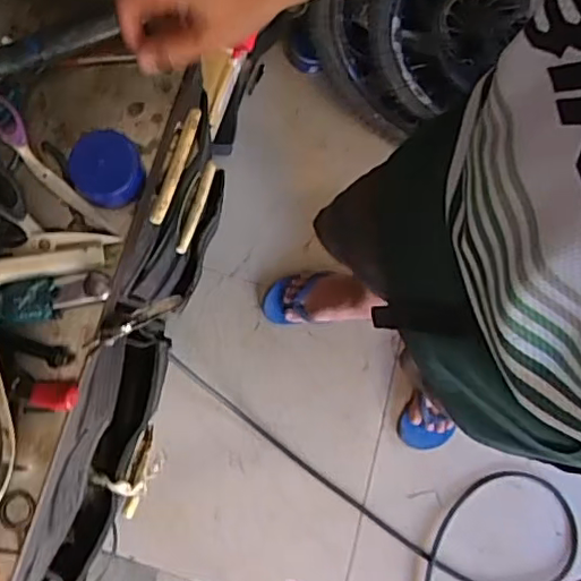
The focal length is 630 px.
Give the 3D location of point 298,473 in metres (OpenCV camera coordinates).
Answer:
(0.005, 0.360, 1.412)

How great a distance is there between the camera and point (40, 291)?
53.6 centimetres

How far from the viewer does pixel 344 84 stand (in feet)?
4.624

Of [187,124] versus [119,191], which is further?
[187,124]

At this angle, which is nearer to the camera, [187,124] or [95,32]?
[95,32]

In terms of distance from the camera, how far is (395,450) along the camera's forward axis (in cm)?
143.4

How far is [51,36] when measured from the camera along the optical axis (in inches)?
22.02

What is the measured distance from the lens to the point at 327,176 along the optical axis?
144.7cm

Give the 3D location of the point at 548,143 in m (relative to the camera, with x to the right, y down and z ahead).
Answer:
(0.125, -0.074, 0.318)

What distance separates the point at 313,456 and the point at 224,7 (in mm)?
1136

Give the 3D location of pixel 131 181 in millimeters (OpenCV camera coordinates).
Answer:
(-147, -101, 560)

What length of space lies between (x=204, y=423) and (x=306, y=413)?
216mm

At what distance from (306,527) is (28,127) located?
106.0 centimetres

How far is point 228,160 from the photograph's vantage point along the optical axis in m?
1.394

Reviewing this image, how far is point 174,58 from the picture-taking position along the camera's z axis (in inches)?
17.65

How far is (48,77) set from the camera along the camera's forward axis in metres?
0.581

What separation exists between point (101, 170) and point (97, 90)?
0.308 ft

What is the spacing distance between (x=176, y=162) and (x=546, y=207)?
1.472 feet

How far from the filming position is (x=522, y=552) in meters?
1.419

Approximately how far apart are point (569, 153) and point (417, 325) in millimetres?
294
